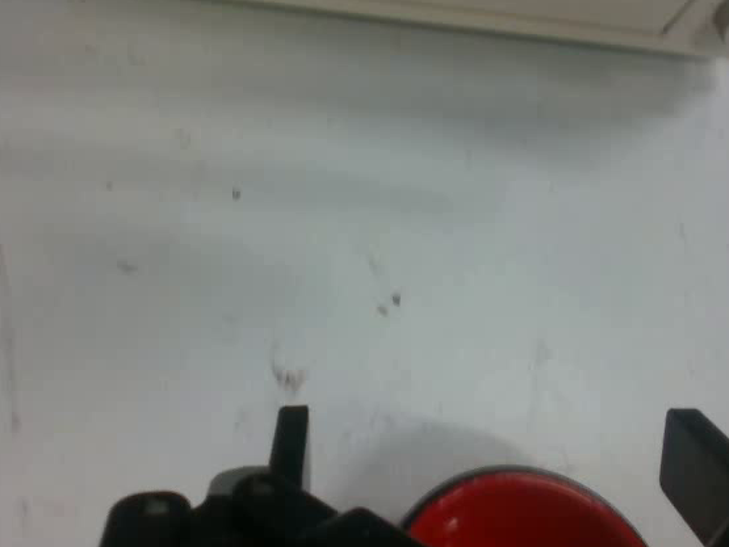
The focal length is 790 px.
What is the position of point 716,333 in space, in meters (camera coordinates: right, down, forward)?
(0.222, 0.038, 0.510)

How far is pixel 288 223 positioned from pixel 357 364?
0.10 meters

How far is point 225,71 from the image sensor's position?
1.696ft

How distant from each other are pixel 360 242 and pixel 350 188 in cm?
3.8

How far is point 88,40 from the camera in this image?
50.6 cm

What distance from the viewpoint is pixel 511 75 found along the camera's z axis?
0.56 metres

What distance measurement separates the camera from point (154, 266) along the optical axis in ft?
1.49

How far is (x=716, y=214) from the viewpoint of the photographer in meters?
0.55

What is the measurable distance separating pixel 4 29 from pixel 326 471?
0.34 meters

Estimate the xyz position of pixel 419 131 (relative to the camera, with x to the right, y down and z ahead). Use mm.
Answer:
(36, -94, 527)

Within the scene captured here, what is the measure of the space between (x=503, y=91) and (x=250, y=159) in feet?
0.61

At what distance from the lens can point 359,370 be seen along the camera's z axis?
45.3cm

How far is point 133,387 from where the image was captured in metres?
0.42

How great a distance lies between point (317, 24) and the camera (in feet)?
1.79

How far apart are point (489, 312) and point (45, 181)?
273 millimetres

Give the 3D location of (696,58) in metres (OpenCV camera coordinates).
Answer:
(0.247, -0.161, 0.605)

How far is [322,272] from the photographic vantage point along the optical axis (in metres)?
0.47

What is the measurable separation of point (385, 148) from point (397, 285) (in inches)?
3.78
